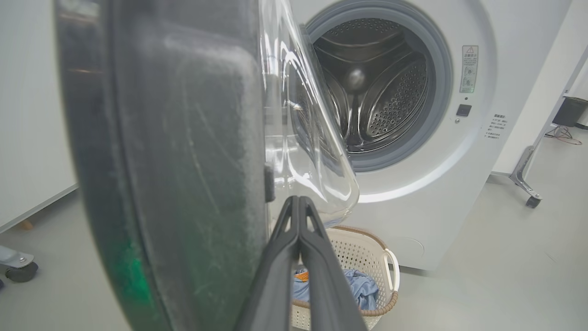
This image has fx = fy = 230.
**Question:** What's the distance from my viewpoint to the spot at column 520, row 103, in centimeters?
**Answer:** 39.6 cm

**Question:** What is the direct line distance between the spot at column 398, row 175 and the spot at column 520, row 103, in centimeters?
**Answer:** 25.4 cm

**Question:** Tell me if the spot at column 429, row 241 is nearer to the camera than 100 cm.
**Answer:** yes

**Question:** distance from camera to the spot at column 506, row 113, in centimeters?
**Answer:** 40.8 cm

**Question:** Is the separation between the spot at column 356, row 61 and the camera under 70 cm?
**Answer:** yes

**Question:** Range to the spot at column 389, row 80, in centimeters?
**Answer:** 45.3 cm

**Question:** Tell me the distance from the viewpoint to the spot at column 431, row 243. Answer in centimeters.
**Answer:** 59.1 cm

